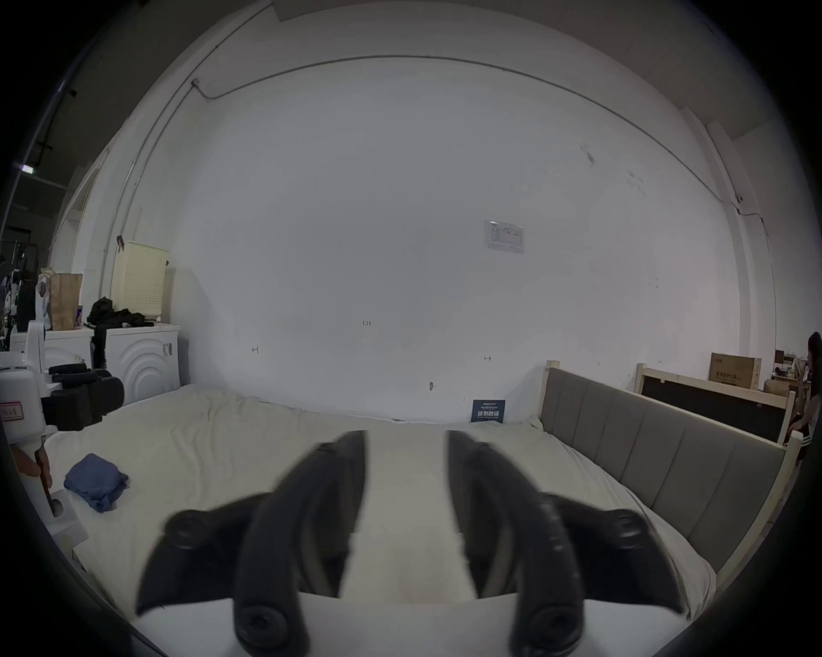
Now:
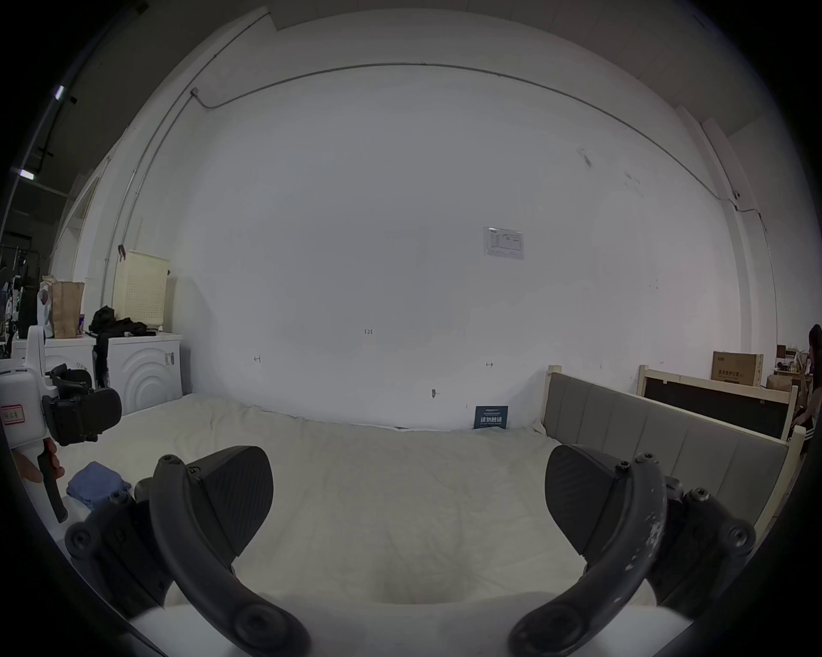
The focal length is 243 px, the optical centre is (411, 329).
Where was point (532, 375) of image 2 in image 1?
[530, 370]
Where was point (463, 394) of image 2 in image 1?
[461, 387]
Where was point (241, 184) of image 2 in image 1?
[241, 175]
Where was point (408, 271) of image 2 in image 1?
[408, 263]
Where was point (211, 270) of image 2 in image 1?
[209, 260]
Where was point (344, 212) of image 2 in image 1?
[344, 203]
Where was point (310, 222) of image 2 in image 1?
[309, 212]
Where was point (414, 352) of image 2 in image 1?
[412, 344]
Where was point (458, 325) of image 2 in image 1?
[457, 318]
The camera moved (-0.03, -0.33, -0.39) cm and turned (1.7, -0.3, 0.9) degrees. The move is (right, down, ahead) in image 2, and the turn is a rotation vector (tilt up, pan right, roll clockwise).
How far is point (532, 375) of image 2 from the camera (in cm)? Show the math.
In image 1: (530, 370)
Lens distortion: too large to triangulate
Depth: about 116.6 cm
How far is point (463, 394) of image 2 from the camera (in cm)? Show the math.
In image 1: (461, 387)
Lens distortion: small
Corrected for the turn = (461, 387) rotated by (-1.7, 0.3, -0.9) degrees = (464, 394)
Disparity in x = 464 - 463 = 1 px, too small to triangulate
Depth: about 116.9 cm
